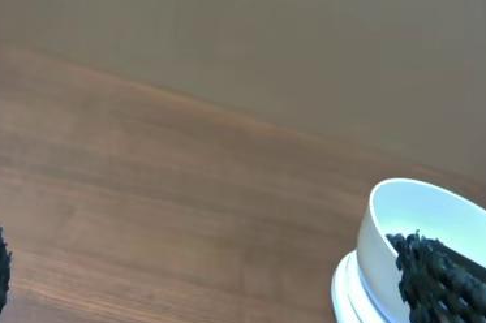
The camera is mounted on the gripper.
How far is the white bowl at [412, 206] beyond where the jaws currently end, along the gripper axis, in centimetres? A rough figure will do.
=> about 25 centimetres
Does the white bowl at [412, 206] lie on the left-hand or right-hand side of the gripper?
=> right
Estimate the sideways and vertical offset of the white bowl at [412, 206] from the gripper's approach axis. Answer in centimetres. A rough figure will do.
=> 19 centimetres to the right, 19 centimetres down
